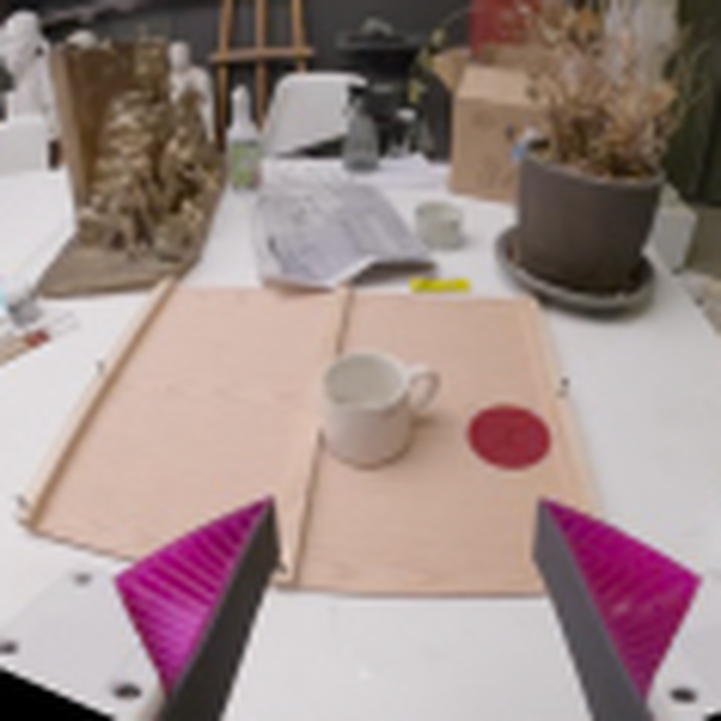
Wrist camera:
**Can you tell if point x=15, y=119 is closer to the camera than point x=131, y=302? (yes/no)**
No

**Tell me the distance between the camera and point x=681, y=174. (in m) Leave out the unit.**
2.941

**Tell me the distance between the camera and point x=436, y=449. (in m) Leave out the unit.**
0.546

**What depth would a depth sensor at the camera report for point x=485, y=424? (in m) Leave out the unit.**
0.568

